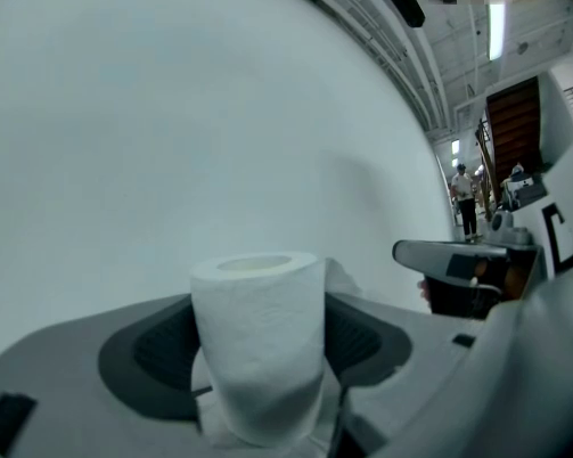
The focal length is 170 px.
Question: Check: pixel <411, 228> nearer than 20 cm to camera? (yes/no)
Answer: no

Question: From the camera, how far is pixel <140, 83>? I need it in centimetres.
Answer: 9.4 cm

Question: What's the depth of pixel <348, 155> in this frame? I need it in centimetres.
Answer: 28.4 cm

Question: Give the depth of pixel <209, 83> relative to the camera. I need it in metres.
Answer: 0.139 m

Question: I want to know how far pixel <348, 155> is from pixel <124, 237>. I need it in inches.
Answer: 12.9 in

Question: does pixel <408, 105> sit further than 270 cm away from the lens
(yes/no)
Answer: no

